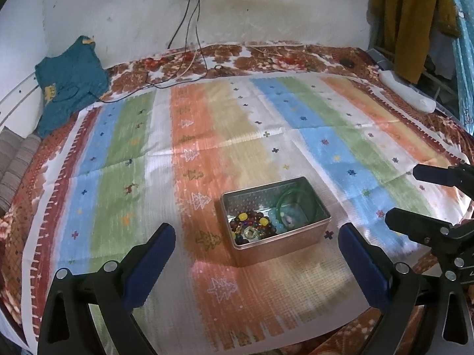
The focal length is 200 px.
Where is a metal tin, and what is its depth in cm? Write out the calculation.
Position in the image: (261, 198)
Opposite edges: (267, 184), (285, 254)
Size in pixels = sqrt((285 - 267)^2 + (254 - 184)^2) = 72 px
Physical size: about 11.0 cm
Distance from the camera = focal length * physical size / size in pixels = 200 * 11.0 / 72 = 30.6 cm
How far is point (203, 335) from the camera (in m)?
0.182
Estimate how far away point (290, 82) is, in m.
0.777
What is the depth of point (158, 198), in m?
0.340
